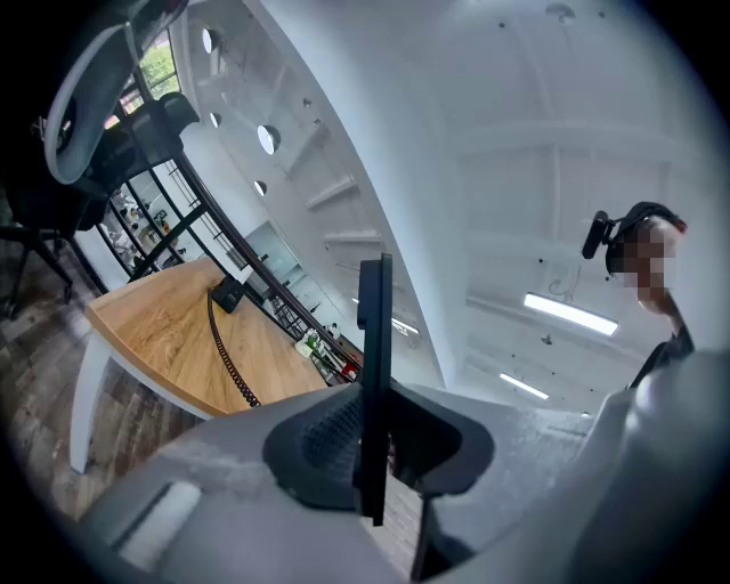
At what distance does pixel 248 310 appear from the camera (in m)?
0.867

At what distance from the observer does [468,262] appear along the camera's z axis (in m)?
2.952

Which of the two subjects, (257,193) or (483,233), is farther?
(257,193)

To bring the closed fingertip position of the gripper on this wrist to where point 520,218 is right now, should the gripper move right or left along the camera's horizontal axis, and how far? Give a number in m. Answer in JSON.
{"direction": "right", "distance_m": 2.085}

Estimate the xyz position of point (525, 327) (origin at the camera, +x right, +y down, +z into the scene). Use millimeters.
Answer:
(3042, 652, 2694)

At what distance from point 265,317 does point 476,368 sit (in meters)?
5.309

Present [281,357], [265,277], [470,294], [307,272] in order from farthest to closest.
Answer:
[307,272]
[470,294]
[265,277]
[281,357]

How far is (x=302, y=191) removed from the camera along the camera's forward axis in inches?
196.73

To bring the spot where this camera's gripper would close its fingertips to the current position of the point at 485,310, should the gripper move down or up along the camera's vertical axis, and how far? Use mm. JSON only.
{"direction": "down", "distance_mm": 282}

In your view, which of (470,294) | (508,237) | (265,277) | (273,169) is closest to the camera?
(265,277)

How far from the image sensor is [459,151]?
183.6 centimetres

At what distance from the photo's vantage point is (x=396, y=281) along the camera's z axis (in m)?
4.625

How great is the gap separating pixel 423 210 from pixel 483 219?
3.671ft

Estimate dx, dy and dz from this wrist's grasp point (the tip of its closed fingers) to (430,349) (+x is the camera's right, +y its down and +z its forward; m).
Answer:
(1.153, 1.011, 3.052)

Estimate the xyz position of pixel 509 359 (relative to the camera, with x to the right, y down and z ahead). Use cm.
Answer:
(340.5, 160.2, 342.0)

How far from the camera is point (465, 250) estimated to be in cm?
282.6

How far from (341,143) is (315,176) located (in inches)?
146.96

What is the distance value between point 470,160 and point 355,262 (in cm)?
452.7

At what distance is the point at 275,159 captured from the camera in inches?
165.86

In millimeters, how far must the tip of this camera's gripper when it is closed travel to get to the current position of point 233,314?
816

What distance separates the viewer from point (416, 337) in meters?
5.312

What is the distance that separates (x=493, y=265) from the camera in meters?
2.592

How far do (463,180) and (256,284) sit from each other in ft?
22.563

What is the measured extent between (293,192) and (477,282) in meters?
6.116

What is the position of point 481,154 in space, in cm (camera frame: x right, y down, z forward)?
(147.2, -186.3, 166.6)

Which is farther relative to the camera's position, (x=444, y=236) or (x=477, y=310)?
(x=477, y=310)

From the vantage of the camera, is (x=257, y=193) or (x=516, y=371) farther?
(x=257, y=193)
